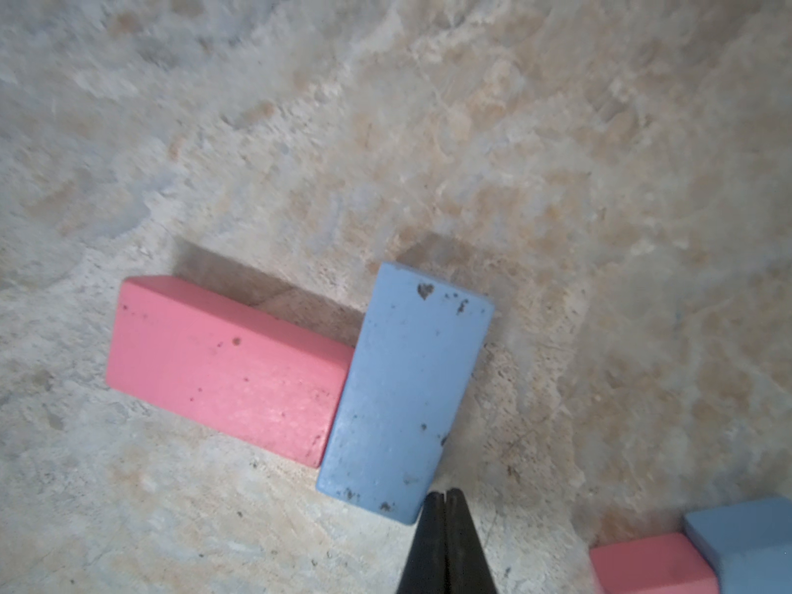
### How long do you think the blue block near (427, 320) is (centimeters)?
The length of the blue block near (427, 320) is about 6.0 cm.

### How wide do my fingers need to spread to hold the blue block near (427, 320) (centimeters)?
The blue block near (427, 320) is roughly 2.8 cm across.

### Tell me how long the pink crossbar block near (206, 357) is, end to end. Measure in centimeters.
The longest visible dimension of the pink crossbar block near (206, 357) is 6.0 cm.

